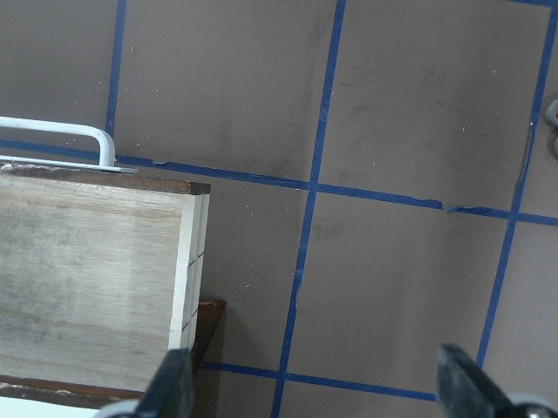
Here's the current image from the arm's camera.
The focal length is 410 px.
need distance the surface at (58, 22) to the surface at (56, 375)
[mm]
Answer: 378
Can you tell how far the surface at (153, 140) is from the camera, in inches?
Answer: 18.6
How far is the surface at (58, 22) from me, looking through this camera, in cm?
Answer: 45.6
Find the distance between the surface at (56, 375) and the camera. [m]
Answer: 0.368
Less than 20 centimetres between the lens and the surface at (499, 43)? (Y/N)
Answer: N.
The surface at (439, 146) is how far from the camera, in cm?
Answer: 46.5
